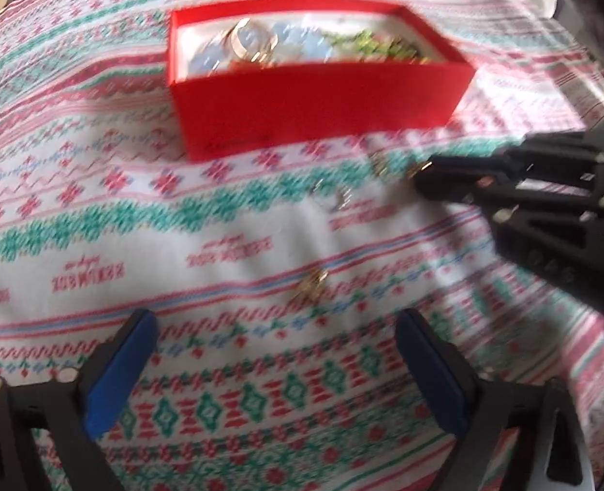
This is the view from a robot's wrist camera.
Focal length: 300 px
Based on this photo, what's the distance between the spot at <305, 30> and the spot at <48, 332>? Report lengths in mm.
Looks like 231 millimeters.

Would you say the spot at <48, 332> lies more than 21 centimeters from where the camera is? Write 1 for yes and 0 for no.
0

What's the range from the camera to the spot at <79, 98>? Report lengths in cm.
About 14.8 centimeters from the camera.

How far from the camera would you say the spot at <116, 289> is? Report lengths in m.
Looks like 0.111 meters.

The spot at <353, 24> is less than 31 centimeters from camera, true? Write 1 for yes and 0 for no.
1

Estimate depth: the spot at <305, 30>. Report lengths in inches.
6.3 inches.

